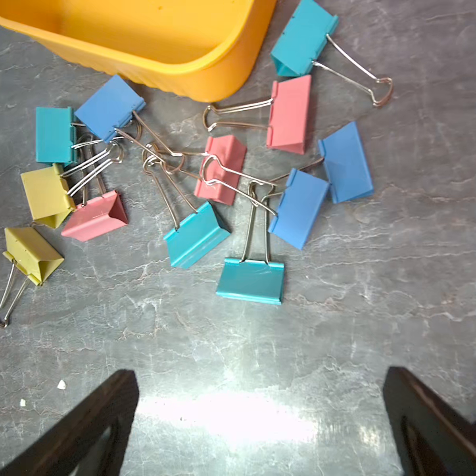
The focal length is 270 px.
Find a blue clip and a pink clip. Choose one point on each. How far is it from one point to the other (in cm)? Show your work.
Blue clip: at (104, 113), depth: about 24.6 cm
Pink clip: at (96, 219), depth: about 24.0 cm
Difference in the image plane: about 9.1 cm
Depth difference = 24.6 - 24.0 = 0.6 cm
Straight-line distance = sqrt(difference in the image plane^2 + depth difference^2) = sqrt(9.1^2 + 0.6^2) = 9.1 cm
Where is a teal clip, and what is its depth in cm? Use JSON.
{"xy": [250, 280], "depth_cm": 21.7}
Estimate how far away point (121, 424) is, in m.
0.088
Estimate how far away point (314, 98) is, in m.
0.232
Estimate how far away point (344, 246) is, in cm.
21.8
